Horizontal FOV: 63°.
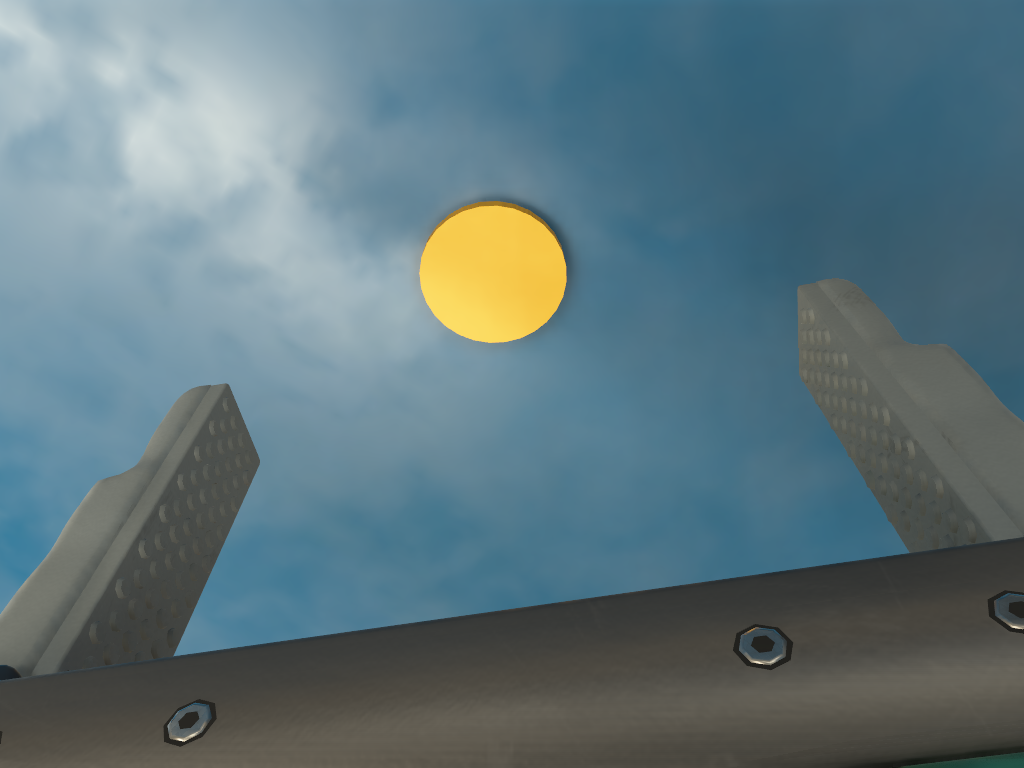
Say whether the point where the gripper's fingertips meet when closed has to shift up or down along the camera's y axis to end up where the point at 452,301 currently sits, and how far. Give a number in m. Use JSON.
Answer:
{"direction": "up", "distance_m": 0.022}

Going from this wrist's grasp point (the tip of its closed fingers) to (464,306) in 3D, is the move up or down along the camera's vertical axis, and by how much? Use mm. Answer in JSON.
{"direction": "up", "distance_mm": 20}

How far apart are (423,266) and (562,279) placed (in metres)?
0.038

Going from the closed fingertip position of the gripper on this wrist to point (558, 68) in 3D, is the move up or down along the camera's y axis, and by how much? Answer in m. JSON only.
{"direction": "up", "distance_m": 0.076}

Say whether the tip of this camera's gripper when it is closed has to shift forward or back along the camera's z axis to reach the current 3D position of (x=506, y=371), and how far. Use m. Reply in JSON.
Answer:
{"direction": "forward", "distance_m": 0.080}

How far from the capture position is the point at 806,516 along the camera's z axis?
0.272 m

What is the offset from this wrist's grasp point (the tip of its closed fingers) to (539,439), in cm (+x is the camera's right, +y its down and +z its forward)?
(0.8, 1.8, 9.2)

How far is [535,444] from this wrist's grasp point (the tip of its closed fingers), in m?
0.096

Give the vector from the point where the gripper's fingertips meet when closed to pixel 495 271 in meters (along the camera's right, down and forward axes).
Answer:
(-0.005, -0.029, 0.060)

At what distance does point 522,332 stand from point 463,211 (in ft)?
0.126

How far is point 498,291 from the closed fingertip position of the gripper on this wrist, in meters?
0.068

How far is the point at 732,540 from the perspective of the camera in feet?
0.909

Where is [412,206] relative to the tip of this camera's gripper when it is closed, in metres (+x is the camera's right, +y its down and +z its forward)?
(-0.027, -0.046, 0.055)

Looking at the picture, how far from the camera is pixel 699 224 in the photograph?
0.730 feet

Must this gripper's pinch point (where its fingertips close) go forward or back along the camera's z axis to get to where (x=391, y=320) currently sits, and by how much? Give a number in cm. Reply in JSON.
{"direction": "forward", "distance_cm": 7.2}

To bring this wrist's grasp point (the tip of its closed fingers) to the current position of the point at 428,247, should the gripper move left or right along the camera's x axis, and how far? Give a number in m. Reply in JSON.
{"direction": "left", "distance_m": 0.023}

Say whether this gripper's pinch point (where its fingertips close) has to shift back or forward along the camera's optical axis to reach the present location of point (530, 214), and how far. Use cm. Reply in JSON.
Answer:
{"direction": "forward", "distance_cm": 5.3}

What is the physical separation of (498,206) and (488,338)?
3.9 centimetres

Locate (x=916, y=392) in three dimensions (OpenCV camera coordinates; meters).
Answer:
(0.057, 0.001, 0.117)

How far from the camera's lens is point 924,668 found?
0.212 ft
